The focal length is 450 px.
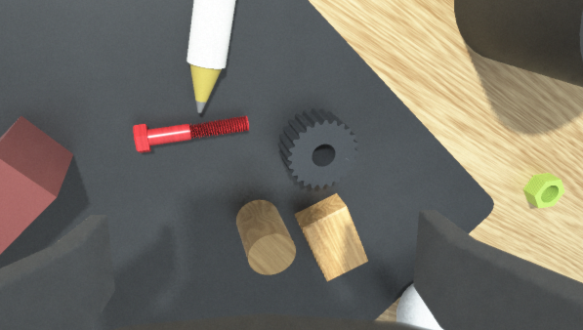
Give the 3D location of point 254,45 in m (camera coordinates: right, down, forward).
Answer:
(-0.018, -0.057, 0.212)

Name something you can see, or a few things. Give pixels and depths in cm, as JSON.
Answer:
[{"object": "bolt", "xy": [186, 132], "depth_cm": 21.0}, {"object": "gear", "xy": [324, 156], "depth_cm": 23.6}, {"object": "cylinder", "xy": [265, 237], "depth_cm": 21.8}, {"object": "nut", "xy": [547, 193], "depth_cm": 30.4}, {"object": "marker", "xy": [214, 7], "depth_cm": 18.3}]

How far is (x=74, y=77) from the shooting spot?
0.19 meters

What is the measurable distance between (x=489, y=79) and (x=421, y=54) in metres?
0.05

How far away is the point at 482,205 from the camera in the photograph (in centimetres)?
29.7

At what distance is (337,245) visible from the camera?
0.26 meters

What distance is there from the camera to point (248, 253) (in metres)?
0.22

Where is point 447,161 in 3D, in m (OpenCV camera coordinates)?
(0.093, -0.002, 0.274)

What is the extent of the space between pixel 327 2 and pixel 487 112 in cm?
12.0

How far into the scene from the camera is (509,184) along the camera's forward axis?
297 mm

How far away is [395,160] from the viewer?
26.3cm

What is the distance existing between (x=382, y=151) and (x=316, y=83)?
0.06m

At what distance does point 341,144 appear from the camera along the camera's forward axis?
226 millimetres

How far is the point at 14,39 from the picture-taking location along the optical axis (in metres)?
0.18
